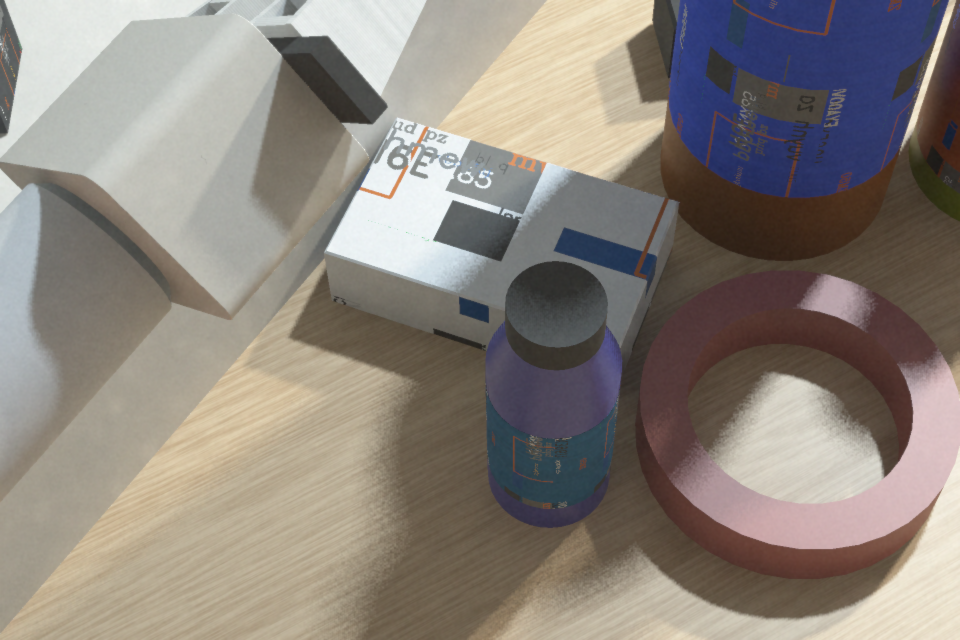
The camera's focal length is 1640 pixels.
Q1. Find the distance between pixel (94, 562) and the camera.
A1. 55.3 cm

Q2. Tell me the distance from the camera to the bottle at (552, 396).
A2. 48.8 cm

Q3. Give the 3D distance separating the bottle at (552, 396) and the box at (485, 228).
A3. 11.3 cm

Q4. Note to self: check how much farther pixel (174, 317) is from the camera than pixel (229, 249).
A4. 20.0 cm

